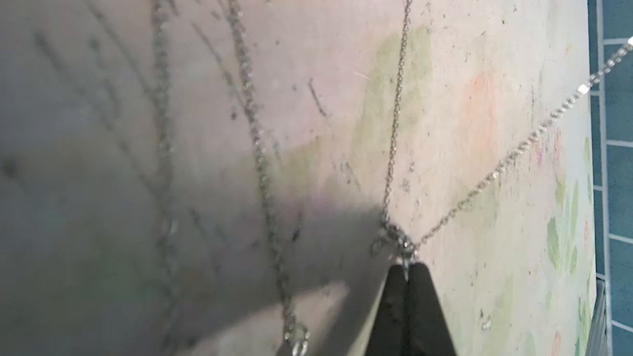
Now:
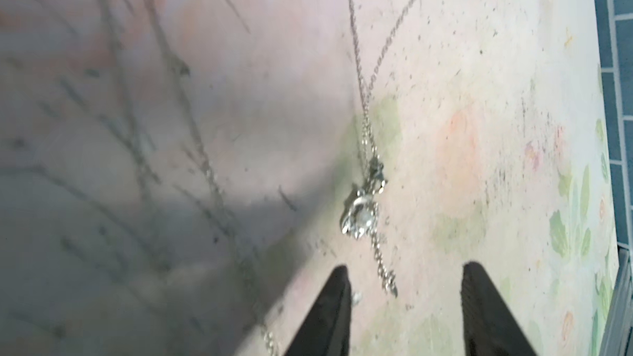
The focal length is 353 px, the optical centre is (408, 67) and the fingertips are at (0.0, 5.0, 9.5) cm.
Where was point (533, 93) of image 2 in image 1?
[540, 86]
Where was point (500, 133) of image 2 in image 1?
[513, 115]
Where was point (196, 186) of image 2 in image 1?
[219, 37]
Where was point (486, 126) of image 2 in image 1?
[502, 102]
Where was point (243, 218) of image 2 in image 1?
[267, 101]
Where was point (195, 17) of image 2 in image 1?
out of view
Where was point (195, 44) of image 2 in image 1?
out of view
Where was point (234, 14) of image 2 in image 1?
out of view
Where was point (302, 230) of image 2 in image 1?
[329, 143]
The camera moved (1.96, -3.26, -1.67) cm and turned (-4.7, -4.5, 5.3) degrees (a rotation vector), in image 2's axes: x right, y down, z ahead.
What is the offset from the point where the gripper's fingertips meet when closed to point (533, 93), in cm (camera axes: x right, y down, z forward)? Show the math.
In image 1: (540, 86)
Lens distortion: small
Without the rotation = (540, 86) rotated by (4.7, 4.5, -5.3) degrees = (573, 43)
Parallax in y = 43 − 93 = -50 px
Pixels from centre = 43 − 67 = -24 px
Depth = (focal length × move down − pixels from centre × move ahead) ÷ parallax = (353 × (-3.26) − (-24) × (-1.67)) ÷ (-50) = (-1150.78 − 40.08) ÷ (-50) = -1190.86 ÷ (-50) = 23.8 cm
Right of the camera ≈ 8.5 cm
Down from the camera ≈ 1.6 cm
From the fingertips = (right, down, depth) − fingertips = (8.5, 1.6, 23.8) − (0.0, 5.0, 9.5) = (8.5, -3.4, 14.3) cm
Between the fingers? no
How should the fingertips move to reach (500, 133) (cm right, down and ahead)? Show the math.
In image 1: (513, 115)
Lens distortion: small
Without the rotation = (513, 115) rotated by (4.7, 4.5, -5.3) degrees = (546, 75)
Parallax in y = 75 − 133 = -58 px
Pixels from centre = 75 − 67 = 8 px
Depth = (focal length × move down − pixels from centre × move ahead) ÷ parallax = (353 × (-3.26) − 8 × (-1.67)) ÷ (-58) = (-1150.78 − (-13.36)) ÷ (-58) = -1137.42 ÷ (-58) = 19.6 cm
Right of the camera ≈ 5.2 cm
Down from the camera ≈ 3.4 cm
From the fingertips = (right, down, depth) − fingertips = (5.2, 3.4, 19.6) − (0.0, 5.0, 9.5) = (5.2, -1.6, 10.1) cm
Between the fingers? no
